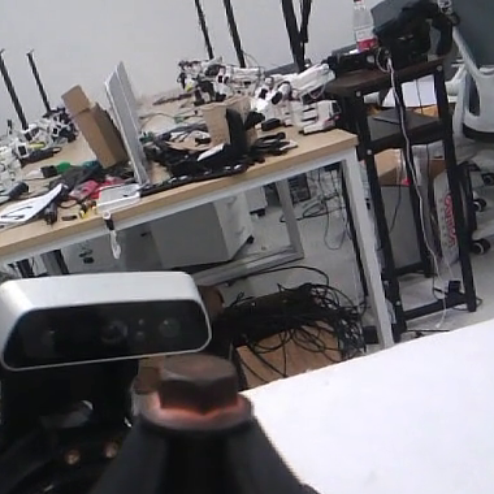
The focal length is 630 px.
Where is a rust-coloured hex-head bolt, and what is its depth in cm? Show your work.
Location: (196, 397)
Edges: (154, 392), (238, 392)
Span in pixels = 238 − 154 = 84 px
Physical span ≈ 1.4 cm
Distance from the camera = focal length × physical span ÷ span in pixels = 630 × 1.4 ÷ 84 = 10.5 cm
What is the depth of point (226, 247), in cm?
321.6
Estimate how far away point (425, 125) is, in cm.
199.4
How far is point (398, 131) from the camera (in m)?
2.006
